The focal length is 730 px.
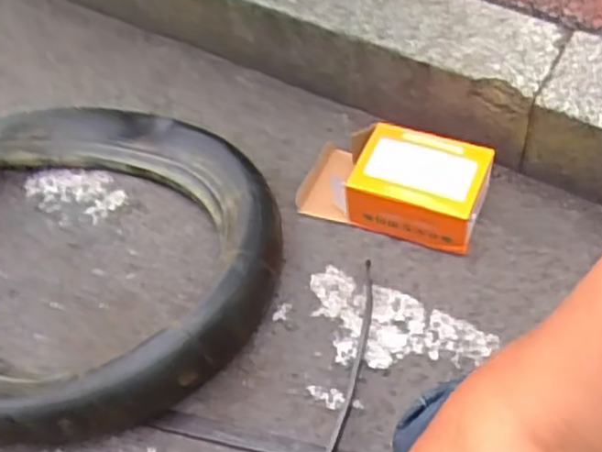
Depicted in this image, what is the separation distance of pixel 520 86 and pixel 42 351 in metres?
0.562

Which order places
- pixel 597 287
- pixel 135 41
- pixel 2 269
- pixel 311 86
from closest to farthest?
pixel 597 287 < pixel 2 269 < pixel 311 86 < pixel 135 41

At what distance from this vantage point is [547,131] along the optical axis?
74.7 cm

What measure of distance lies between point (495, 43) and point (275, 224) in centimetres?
31.1

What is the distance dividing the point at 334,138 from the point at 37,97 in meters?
0.397

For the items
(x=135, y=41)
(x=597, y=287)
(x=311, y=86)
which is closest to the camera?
(x=597, y=287)

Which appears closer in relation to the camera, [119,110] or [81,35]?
[119,110]

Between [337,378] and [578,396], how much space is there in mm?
465

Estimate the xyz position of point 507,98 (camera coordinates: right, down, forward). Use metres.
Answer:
(0.220, -0.136, 0.757)

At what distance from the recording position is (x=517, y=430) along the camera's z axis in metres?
0.264

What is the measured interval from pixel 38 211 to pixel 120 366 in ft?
0.966

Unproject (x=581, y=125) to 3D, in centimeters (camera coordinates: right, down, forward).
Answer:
(28.2, -10.2, 70.5)

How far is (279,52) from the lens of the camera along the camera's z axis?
3.066 feet

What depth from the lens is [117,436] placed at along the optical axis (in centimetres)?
70.0

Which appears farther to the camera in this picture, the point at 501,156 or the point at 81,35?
the point at 81,35

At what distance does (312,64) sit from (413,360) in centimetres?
40.3

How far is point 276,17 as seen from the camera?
0.886 m

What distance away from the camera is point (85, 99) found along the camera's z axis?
1009mm

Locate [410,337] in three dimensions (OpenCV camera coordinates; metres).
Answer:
(0.109, 0.112, 0.717)

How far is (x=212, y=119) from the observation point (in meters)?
0.952

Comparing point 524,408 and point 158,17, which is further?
point 158,17

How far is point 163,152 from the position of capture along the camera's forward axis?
0.891 m

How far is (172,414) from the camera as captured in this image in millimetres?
709
